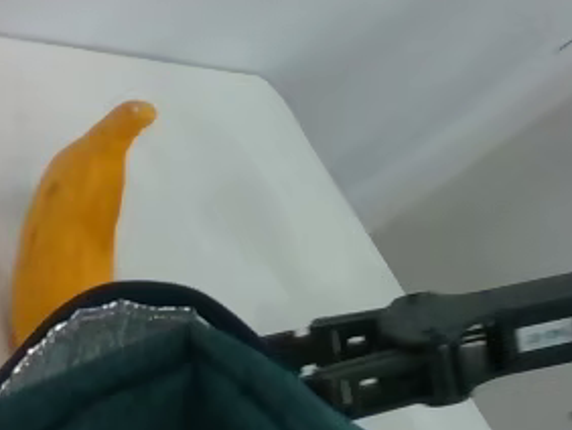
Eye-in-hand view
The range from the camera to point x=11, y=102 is 60.3 cm.
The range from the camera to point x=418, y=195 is 172.3 cm.
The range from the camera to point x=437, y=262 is 174.6 cm.
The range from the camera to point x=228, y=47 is 80.8 cm.
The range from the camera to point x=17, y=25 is 62.5 cm.
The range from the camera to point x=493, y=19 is 109.9 cm.
